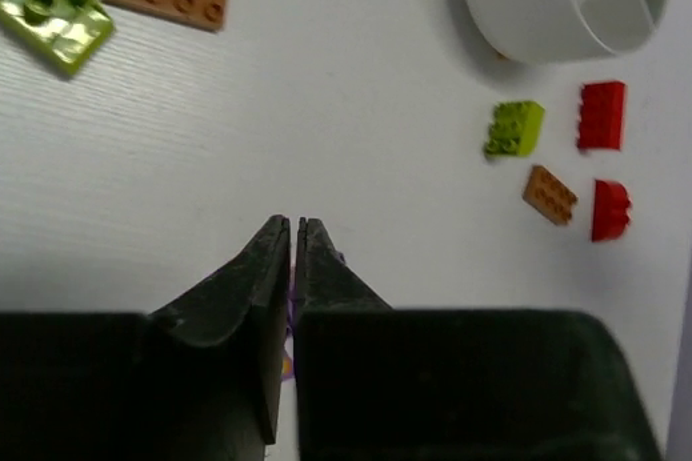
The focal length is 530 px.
Prompt: When the yellow-green lego near [518, 119] is dragged toward the photo's centre, which side of it leads, left or right?
Response: left

Prompt: On a centred gripper, which side is a bumper pad against the yellow-green lego near [518, 119] least needed, left or right?
Response: left

